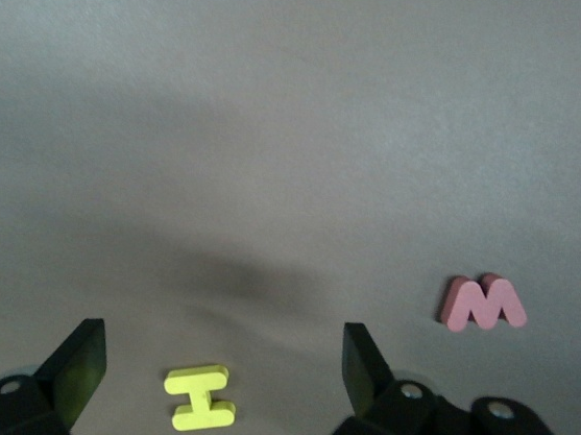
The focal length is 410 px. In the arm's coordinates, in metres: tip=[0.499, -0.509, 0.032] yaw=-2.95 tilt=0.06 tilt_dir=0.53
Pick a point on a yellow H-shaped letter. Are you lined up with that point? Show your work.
Yellow H-shaped letter: pixel (195, 382)
Spot straight below the gripper: (234, 305)
Error right in the image ≈ -0.019 m
Error up in the image ≈ -0.036 m
Image right, in the arm's axes = (cos(yaw), sin(yaw)) = (cos(-2.95), sin(-2.95)) = (-0.982, -0.190)
Image up, in the arm's axes = (-sin(yaw), cos(yaw)) = (0.190, -0.982)
Move = error right * image right + error up * image up = -0.019 * (-0.982, -0.190) + (-0.036) * (0.190, -0.982) = (0.012, 0.039) m
Target = tip + move = (0.499, -0.509) + (0.012, 0.039) = (0.511, -0.470) m
Distance to move = sqrt(0.012^2 + 0.039^2) = 0.041 m
Lined up (within 0.02 m)? 0.041 >= 0.02, so no
